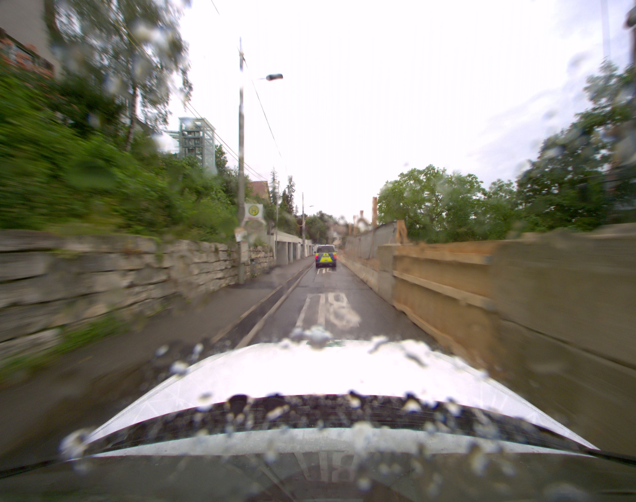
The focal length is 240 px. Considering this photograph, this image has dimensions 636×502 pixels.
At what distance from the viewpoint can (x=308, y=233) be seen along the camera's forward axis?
6148 cm

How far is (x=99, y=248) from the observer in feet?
13.8

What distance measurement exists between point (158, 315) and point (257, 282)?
4.85 metres

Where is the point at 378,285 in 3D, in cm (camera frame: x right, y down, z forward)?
(185, 117, 785)

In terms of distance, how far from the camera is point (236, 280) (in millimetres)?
9930

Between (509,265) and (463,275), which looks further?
(463,275)

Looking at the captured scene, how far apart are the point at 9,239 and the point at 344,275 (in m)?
11.4

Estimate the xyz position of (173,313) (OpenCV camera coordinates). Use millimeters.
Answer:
(-3238, 1378, 5167)

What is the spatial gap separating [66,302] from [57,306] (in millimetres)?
125

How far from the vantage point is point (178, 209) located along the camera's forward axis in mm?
7526

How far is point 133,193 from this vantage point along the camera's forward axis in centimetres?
583

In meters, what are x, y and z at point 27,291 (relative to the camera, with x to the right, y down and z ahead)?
(-3.81, 0.53, 3.07)

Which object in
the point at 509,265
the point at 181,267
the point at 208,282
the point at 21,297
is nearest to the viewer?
the point at 509,265

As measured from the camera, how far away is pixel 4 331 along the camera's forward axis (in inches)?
110

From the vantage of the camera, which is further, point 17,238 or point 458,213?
point 458,213

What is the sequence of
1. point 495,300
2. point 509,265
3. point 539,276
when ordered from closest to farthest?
point 539,276
point 509,265
point 495,300

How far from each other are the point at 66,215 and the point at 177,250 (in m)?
2.23

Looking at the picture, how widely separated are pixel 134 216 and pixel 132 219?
0.10 meters

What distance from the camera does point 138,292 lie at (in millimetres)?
4820

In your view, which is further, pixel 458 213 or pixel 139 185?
pixel 458 213

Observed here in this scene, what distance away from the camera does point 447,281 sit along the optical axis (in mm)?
3712

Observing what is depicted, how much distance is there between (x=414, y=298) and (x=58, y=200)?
7.24 m

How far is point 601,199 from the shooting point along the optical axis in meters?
4.86
